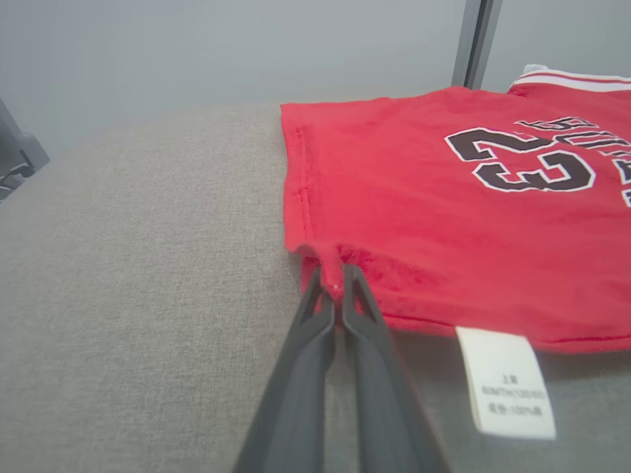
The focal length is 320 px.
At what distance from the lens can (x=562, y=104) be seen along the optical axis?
0.29 m

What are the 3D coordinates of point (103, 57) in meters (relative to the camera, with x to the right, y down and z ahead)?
(-0.397, -0.336, 0.613)

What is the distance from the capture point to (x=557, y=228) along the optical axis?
0.17 meters

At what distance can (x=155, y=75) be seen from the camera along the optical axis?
0.64 metres

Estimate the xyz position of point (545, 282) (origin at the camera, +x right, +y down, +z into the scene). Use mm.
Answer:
(109, 22, 144)

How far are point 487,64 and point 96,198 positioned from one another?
0.71m

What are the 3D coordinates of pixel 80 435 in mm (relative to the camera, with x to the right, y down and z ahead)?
(-99, 84, 141)

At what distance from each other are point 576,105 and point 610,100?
45 mm

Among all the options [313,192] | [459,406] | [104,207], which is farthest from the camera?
[104,207]

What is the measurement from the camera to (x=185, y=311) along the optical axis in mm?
176

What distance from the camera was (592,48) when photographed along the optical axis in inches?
23.13

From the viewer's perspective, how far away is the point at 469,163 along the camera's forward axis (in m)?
0.23

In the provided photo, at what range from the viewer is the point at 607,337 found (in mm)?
119

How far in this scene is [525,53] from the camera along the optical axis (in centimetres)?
60.5

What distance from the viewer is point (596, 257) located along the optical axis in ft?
0.50

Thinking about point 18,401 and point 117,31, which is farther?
point 117,31

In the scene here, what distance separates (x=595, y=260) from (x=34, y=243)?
34.8cm

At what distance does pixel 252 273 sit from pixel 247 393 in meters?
0.06

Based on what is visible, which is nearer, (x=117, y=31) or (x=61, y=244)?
(x=61, y=244)

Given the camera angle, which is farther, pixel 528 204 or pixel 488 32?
pixel 488 32

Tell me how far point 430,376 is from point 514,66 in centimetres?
73.0

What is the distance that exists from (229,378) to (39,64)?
779 millimetres

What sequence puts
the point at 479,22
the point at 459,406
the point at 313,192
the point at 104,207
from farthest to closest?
the point at 479,22 > the point at 104,207 > the point at 313,192 > the point at 459,406
